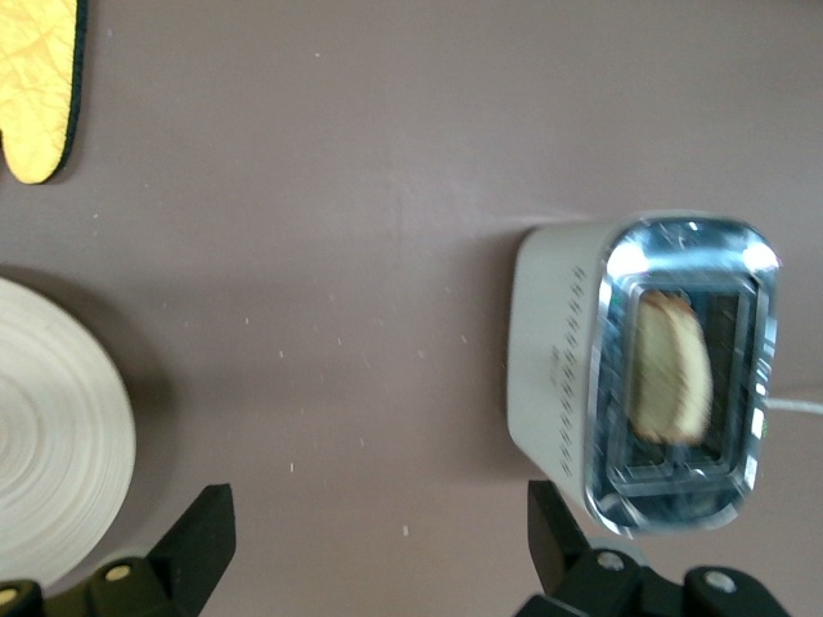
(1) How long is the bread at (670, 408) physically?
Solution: In real life, the bread at (670, 408) is about 10.6 cm long.
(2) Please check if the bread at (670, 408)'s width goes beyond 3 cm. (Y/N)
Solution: Y
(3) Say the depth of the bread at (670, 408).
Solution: In this image, the depth of the bread at (670, 408) is roughly 34.5 cm.
